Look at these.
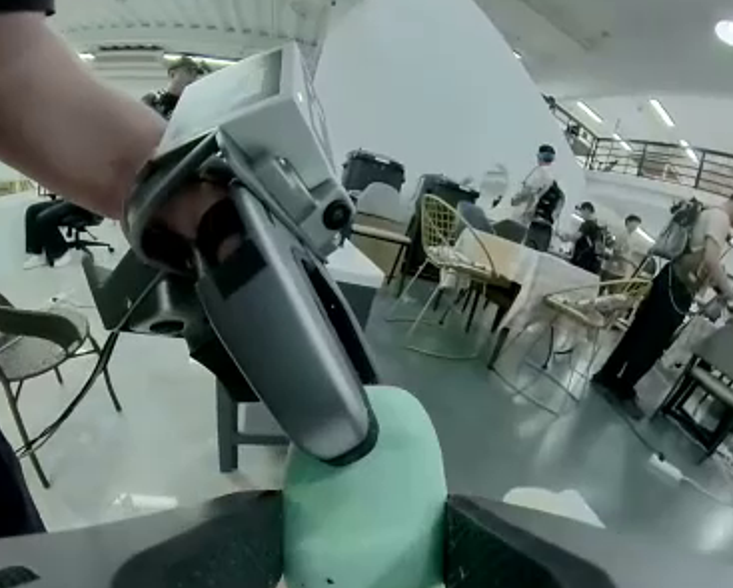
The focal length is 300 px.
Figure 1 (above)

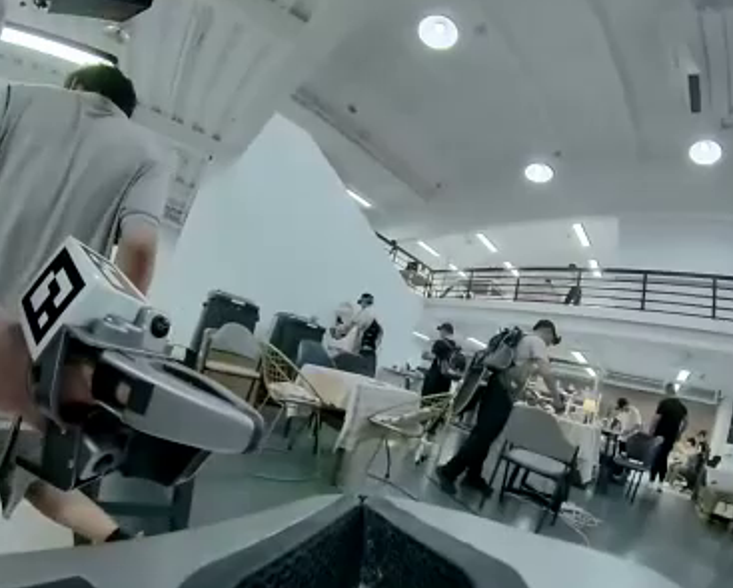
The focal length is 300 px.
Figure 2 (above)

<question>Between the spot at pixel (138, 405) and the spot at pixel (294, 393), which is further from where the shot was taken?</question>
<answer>the spot at pixel (294, 393)</answer>
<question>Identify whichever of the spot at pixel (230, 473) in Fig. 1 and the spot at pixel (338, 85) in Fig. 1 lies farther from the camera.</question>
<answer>the spot at pixel (338, 85) in Fig. 1</answer>
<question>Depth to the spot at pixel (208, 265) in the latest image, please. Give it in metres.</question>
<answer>2.86 m</answer>
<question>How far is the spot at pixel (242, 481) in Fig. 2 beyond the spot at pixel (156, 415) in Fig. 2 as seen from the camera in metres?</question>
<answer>1.23 m</answer>
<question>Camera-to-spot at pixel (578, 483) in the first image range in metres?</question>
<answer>0.89 m</answer>
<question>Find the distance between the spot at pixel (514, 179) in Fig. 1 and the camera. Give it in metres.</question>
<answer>3.91 m</answer>
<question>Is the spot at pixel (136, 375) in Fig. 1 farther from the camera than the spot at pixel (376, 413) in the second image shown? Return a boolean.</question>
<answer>false</answer>
